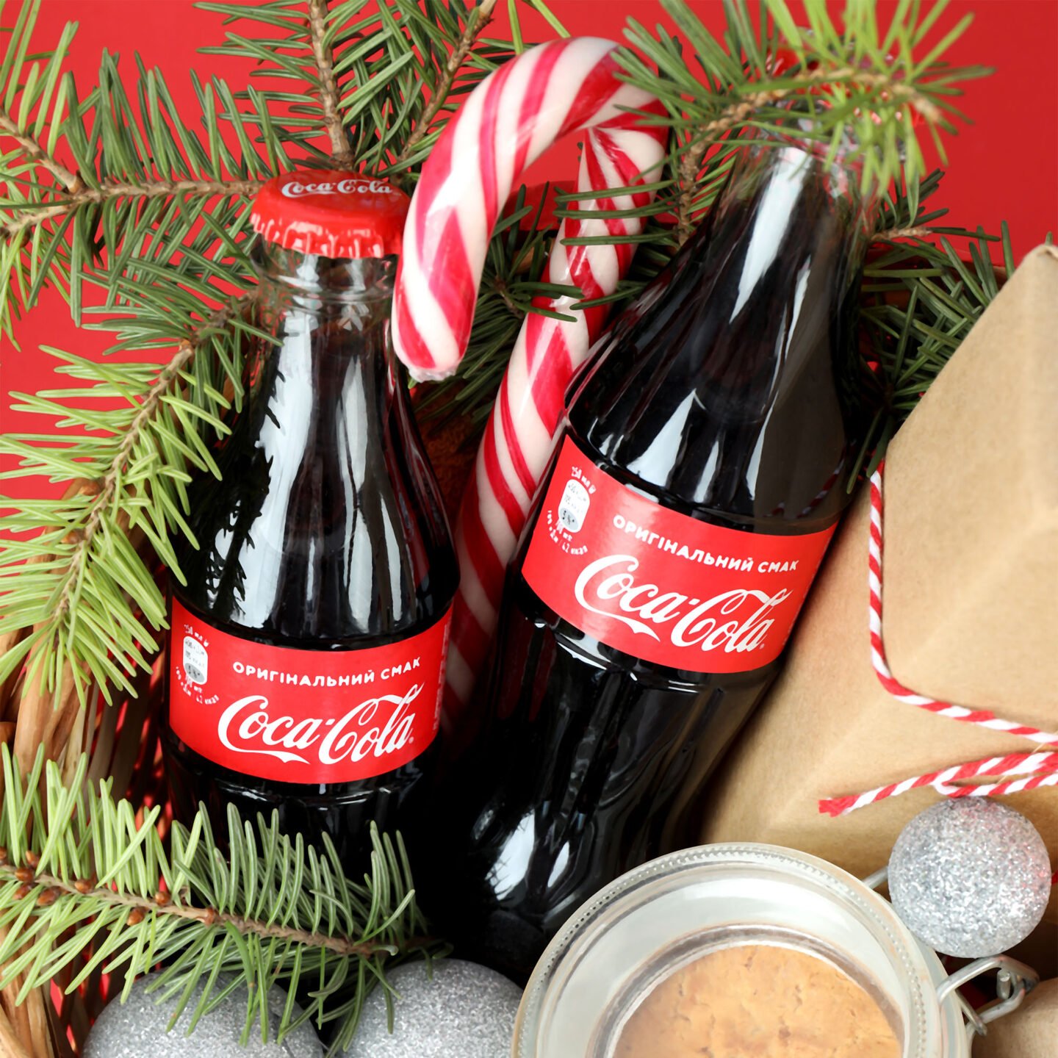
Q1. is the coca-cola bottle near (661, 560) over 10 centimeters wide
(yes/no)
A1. No

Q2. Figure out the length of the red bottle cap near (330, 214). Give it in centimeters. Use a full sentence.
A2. Judging from the image, the red bottle cap near (330, 214) is about 2.8 centimeters long.

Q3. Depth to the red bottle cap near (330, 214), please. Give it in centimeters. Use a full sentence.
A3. From where the picture was taken, the red bottle cap near (330, 214) is about 31.8 centimeters away.

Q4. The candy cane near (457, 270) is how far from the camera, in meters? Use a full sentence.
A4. From the lens, the candy cane near (457, 270) is about 0.323 meters away.

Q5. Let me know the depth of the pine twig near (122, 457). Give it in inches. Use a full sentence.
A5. Relative to the camera, the pine twig near (122, 457) sits at a depth of 13.5 inches.

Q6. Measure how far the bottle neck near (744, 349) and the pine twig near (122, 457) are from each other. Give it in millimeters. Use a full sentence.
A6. The distance from the bottle neck near (744, 349) to the pine twig near (122, 457) is 130 millimeters.

